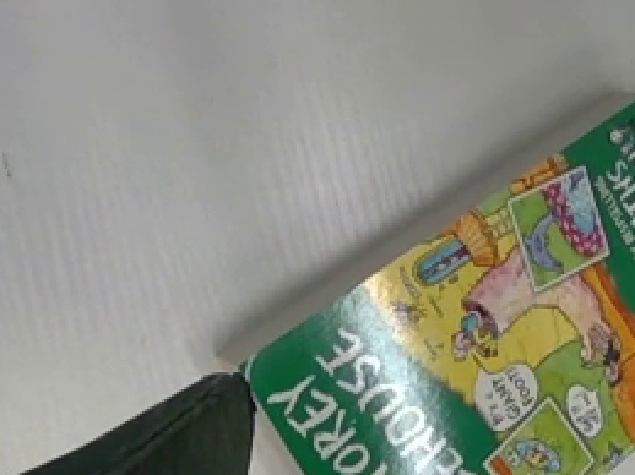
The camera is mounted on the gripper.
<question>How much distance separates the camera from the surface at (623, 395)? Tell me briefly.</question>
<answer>The depth is 38.0 centimeters.</answer>
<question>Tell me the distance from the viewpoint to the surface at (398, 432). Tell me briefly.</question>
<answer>It's roughly 34.6 centimeters from the lens.</answer>
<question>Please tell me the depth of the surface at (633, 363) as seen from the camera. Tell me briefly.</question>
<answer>38.1 centimeters, roughly.</answer>
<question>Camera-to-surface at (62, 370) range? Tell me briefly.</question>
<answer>Looks like 32.7 centimeters.</answer>
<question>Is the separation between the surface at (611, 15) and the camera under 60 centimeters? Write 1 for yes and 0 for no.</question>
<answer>1</answer>
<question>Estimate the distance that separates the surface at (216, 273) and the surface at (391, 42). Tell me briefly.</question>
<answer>approx 10.5 centimeters</answer>
